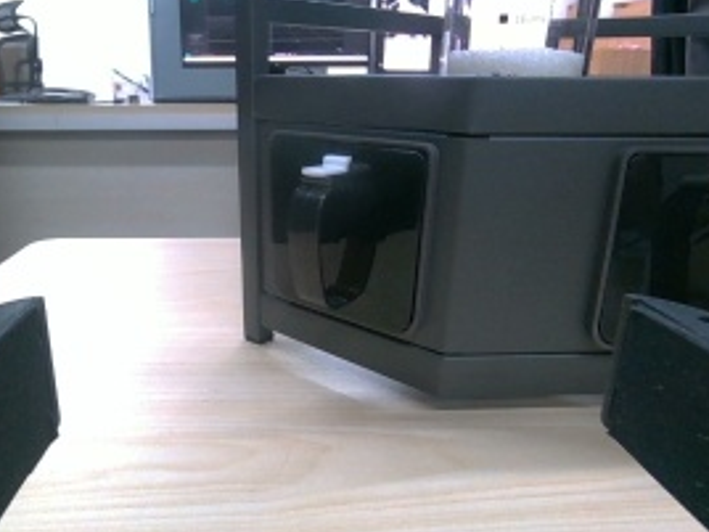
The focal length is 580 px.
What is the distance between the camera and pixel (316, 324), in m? about 0.276 m
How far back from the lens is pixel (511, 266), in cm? about 23.1 cm
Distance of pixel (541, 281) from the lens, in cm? about 23.5 cm
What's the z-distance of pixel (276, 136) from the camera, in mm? about 256 mm
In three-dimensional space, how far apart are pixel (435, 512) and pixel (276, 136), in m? about 0.165 m
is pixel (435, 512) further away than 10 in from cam nope
